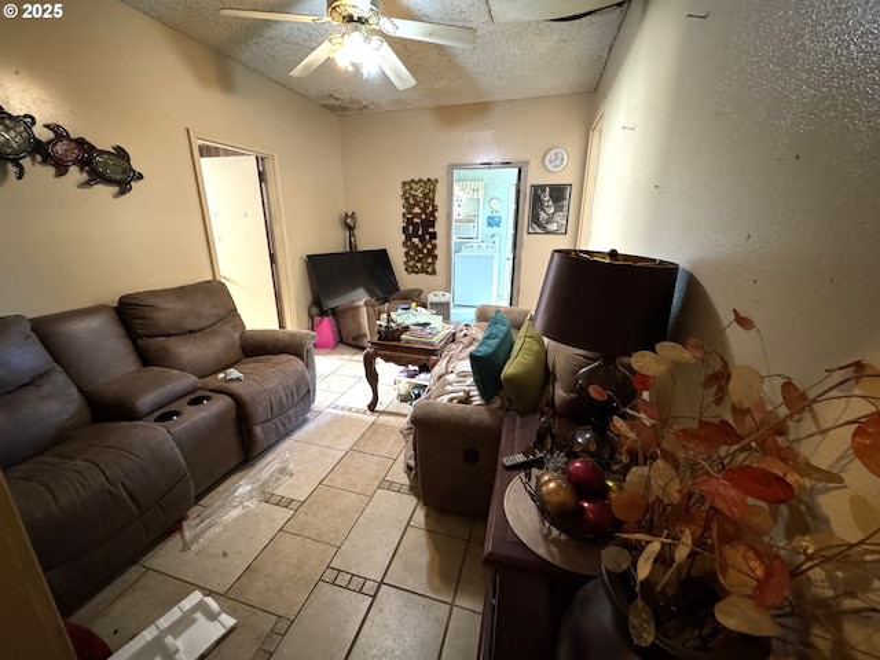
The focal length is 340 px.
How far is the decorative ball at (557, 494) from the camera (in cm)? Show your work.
Edges: (556, 472), (556, 518)
Actual size parallel to the image plane ≈ 11.3 cm
Size in the image = 518 - 472 = 46 px
Distance = focal length × actual size / size in the image = 340 × 11.3 / 46 = 83.5 cm
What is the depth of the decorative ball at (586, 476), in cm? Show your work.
Edges: (565, 477), (606, 477)
Actual size parallel to the image plane ≈ 10.2 cm
Size in the image = 606 - 565 = 41 px
Distance = focal length × actual size / size in the image = 340 × 10.2 / 41 = 84.6 cm
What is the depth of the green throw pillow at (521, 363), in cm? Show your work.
Edges: (531, 314), (509, 408)
Actual size parallel to the image plane ≈ 40.8 cm
Size in the image = √((531 - 509)² + (408 - 314)²) = 97 px
Distance = focal length × actual size / size in the image = 340 × 40.8 / 97 = 143.0 cm
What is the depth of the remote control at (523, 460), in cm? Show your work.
Edges: (501, 462), (546, 457)
Actual size parallel to the image plane ≈ 15.0 cm
Size in the image = √((546 - 501)² + (462 - 457)²) = 45 px
Distance = focal length × actual size / size in the image = 340 × 15.0 / 45 = 113.3 cm
